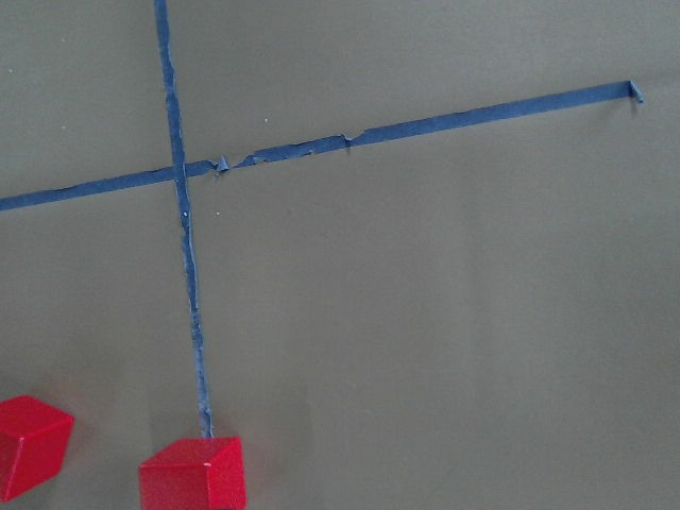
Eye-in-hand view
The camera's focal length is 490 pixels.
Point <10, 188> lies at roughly 39.3 cm from the camera.
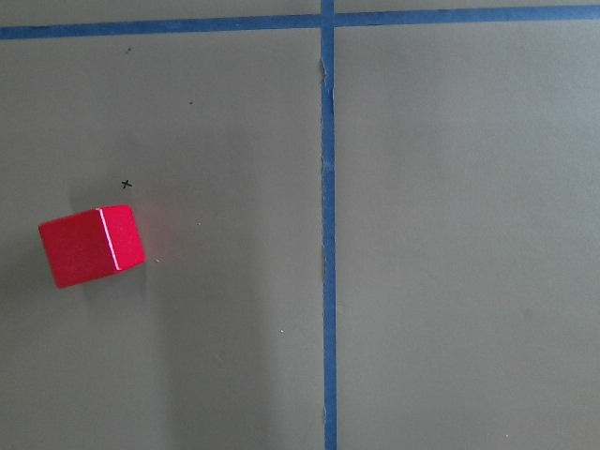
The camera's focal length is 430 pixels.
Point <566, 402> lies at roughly 35.2 cm from the camera.
